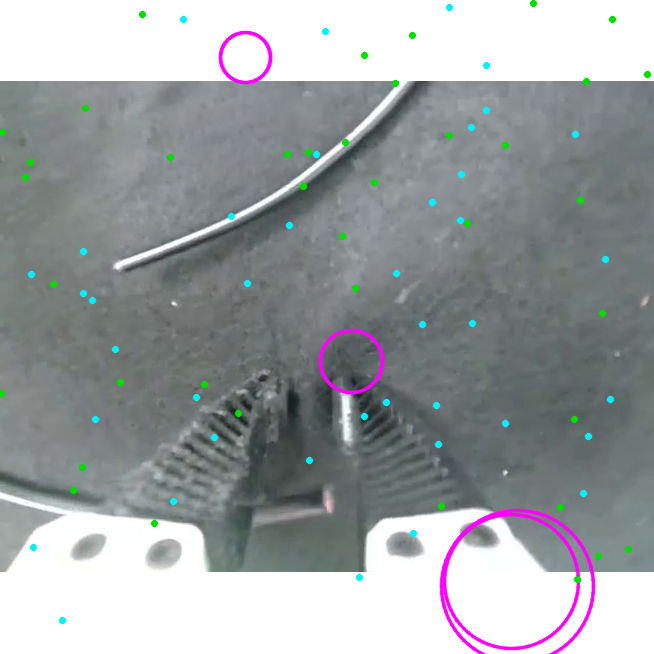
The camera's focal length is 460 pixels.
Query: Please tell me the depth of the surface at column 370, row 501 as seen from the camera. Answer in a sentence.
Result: I'd estimate 9.8 cm.
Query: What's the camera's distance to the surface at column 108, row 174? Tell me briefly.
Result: About 12.7 cm from the camera.
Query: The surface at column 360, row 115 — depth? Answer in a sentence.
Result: That's 11.7 cm.
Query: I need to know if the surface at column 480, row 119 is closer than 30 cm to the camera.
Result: yes
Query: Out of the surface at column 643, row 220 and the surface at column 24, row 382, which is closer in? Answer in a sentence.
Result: The surface at column 643, row 220 is the nearer one.
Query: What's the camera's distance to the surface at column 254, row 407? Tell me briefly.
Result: Around 12.7 cm.
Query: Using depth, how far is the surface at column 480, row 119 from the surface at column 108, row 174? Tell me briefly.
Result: 9.9 cm or so.
